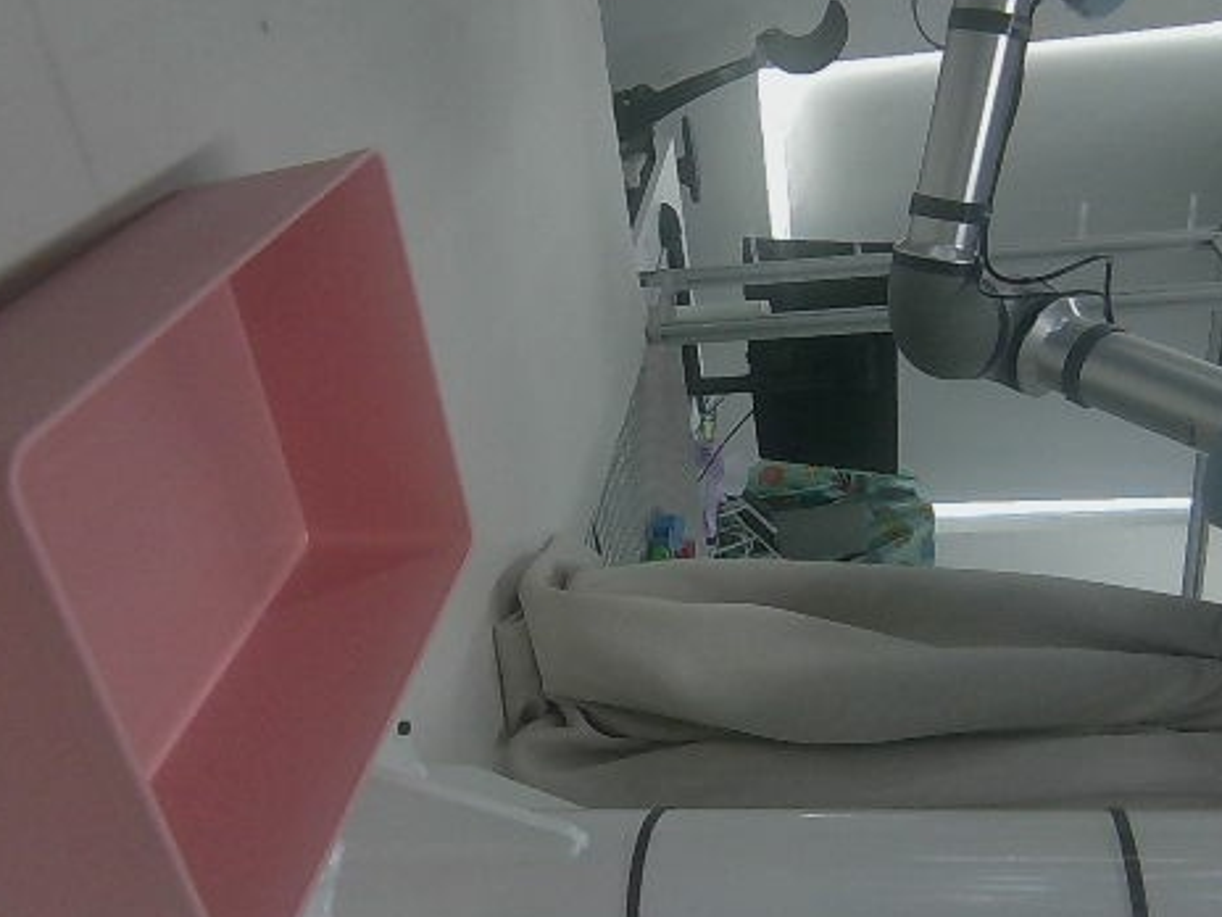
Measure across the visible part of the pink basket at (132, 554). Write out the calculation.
True span ≈ 25.1 cm
Edges: (36, 291), (341, 820)
Apparent span = √((341 − 36)² + (820 − 291)²) = 611 px
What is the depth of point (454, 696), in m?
0.96
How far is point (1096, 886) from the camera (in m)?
0.62
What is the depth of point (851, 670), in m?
1.03
